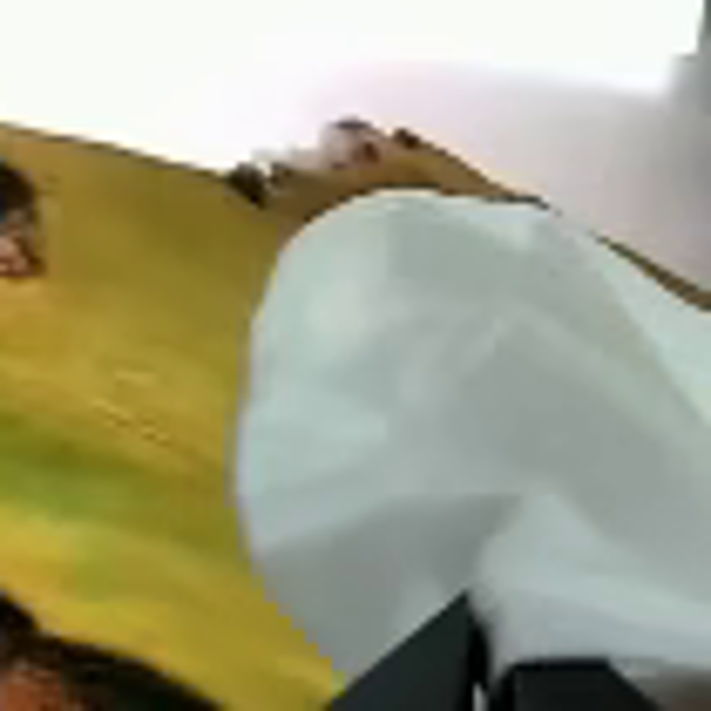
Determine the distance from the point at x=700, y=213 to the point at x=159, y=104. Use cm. 16.3
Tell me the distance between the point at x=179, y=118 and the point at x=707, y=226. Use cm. 16.0
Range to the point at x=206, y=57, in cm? 41.1
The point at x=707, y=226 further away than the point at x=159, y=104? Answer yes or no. yes
